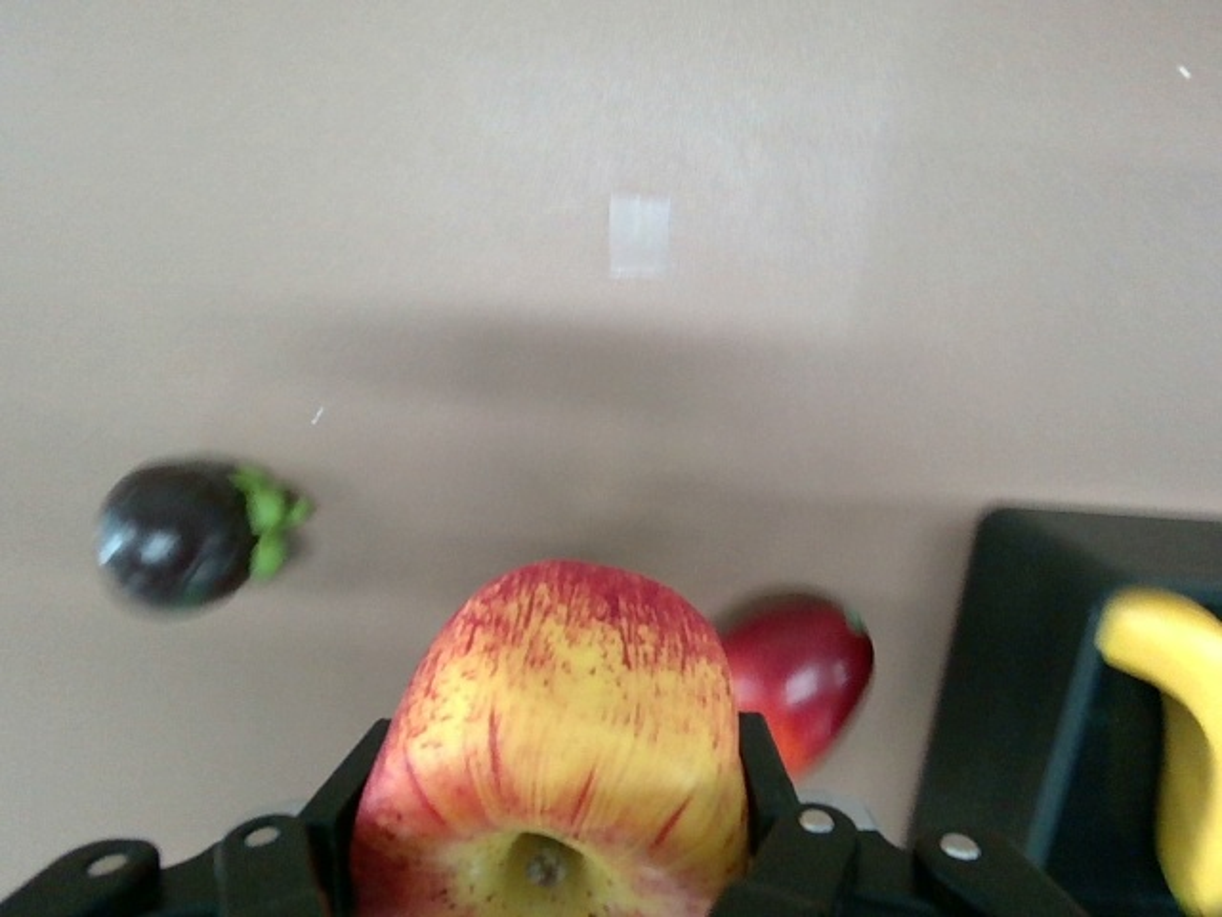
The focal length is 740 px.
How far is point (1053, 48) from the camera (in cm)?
27.8
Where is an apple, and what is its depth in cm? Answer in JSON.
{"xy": [558, 772], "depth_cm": 10.6}
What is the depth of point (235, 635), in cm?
34.7
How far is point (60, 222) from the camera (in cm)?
29.4
